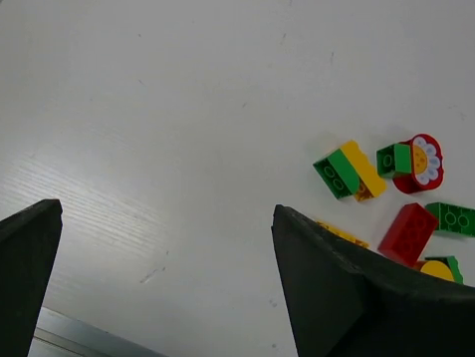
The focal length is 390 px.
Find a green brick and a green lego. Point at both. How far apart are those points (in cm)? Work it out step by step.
Green brick: at (338, 175), depth ~ 41.4 cm
Green lego: at (457, 219), depth ~ 42.2 cm
Difference in the image plane ~ 14.4 cm
Depth difference = 42.2 - 41.4 = 0.8 cm
Straight-line distance = sqrt(difference in the image plane**2 + depth difference**2) = sqrt(14.4**2 + 0.8**2) = 14.4 cm
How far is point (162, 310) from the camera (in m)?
0.37
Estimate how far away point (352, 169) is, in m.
0.41
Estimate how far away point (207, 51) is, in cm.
44.4
